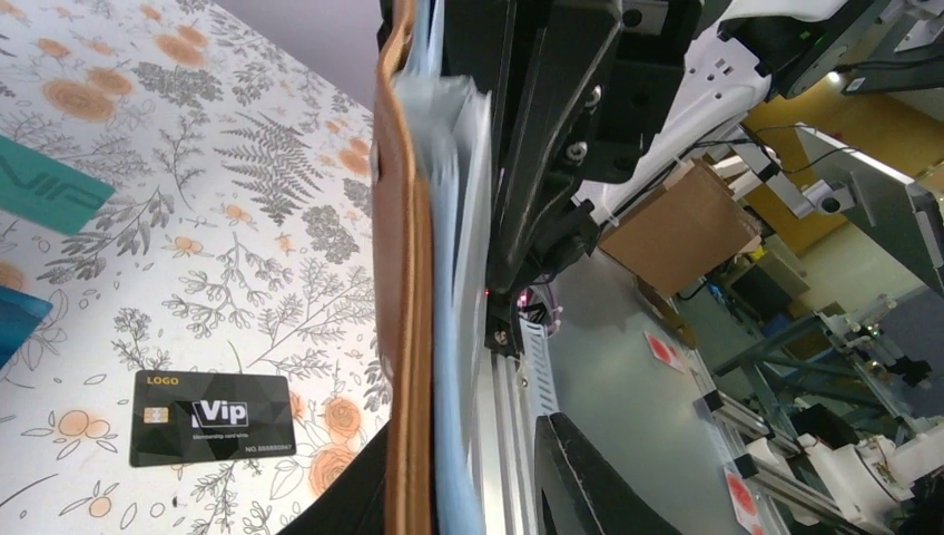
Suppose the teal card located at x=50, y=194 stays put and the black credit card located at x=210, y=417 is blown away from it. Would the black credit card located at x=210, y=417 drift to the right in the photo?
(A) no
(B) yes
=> (B) yes
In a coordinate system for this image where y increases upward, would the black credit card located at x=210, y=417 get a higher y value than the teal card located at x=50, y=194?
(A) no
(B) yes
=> (A) no
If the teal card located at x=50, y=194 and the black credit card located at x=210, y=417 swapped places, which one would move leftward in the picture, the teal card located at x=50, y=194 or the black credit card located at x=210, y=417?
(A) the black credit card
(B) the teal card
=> (A) the black credit card
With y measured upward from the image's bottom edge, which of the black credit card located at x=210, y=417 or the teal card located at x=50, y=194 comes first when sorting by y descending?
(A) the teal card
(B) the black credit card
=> (A) the teal card
